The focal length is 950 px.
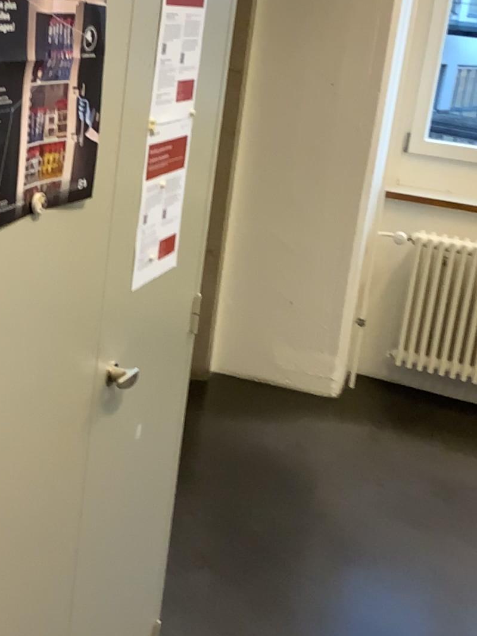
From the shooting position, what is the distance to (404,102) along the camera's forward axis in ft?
13.3

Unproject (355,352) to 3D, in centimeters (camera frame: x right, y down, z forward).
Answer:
(53, 15, 440)

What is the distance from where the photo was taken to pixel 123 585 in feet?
6.75

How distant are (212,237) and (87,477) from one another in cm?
232

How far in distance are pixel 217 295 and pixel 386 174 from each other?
91 centimetres

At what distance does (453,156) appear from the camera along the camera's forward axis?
4254mm

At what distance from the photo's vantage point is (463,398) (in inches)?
167

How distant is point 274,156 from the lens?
395cm

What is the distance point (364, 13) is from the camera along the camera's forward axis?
3677 millimetres

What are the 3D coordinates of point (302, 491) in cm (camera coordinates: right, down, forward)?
(21, 59, 335)

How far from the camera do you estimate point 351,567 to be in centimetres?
295

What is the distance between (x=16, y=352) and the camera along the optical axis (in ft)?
4.33

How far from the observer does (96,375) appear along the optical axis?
161cm

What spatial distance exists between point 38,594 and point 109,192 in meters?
0.68

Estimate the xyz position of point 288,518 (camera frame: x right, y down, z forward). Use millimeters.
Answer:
(158, 643, 3170)
